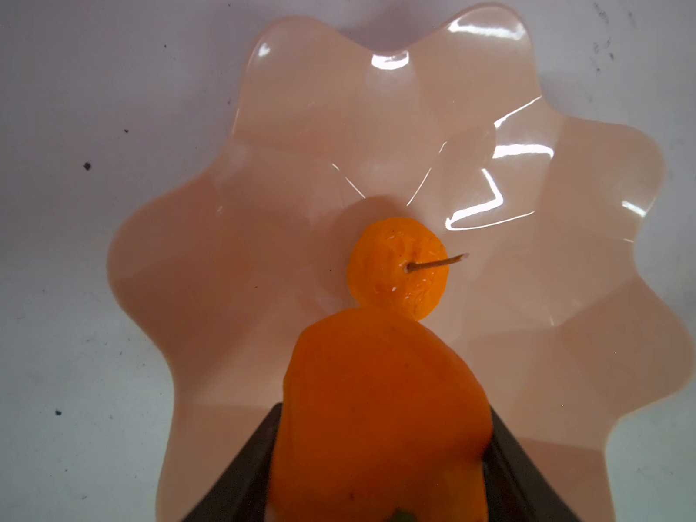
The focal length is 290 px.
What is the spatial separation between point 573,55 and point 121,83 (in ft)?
0.995

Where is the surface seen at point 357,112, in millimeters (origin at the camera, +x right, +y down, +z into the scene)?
(6, -69, 144)

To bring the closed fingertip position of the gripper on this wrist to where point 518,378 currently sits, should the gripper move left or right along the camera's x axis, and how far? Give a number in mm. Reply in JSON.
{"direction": "right", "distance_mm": 98}

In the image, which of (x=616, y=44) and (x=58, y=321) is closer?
(x=58, y=321)

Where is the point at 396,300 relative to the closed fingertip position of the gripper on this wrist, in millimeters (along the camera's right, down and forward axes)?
(17, -32, 47)

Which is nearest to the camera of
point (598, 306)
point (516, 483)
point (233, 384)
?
point (516, 483)

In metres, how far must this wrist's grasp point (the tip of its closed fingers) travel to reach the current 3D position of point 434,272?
0.075

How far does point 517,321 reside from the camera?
0.180 m

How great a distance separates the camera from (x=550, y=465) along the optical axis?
0.150 meters

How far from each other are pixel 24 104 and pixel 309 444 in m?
0.229

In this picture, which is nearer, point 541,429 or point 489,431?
point 489,431

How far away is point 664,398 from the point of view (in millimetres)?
137

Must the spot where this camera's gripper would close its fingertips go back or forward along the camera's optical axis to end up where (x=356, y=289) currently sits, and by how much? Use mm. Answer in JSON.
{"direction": "forward", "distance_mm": 56}

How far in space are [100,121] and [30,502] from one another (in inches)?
7.65

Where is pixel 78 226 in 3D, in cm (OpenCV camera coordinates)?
(-14.7, -1.8, 17.3)

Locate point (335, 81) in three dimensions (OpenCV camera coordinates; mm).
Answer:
(-5, -75, 130)

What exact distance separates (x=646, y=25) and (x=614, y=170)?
17.5 centimetres

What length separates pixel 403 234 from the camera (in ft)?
0.470

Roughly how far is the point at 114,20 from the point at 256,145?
129 millimetres

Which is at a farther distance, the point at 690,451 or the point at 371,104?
the point at 690,451

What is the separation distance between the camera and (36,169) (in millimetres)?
172

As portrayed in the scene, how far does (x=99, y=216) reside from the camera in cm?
17.4

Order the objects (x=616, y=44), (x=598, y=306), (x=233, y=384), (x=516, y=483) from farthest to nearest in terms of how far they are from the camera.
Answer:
(x=616, y=44), (x=598, y=306), (x=233, y=384), (x=516, y=483)

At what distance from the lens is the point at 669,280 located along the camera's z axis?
20.9 cm

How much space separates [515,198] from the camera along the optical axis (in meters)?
0.173

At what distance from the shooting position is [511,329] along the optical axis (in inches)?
7.10

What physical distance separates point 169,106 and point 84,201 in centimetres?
6.8
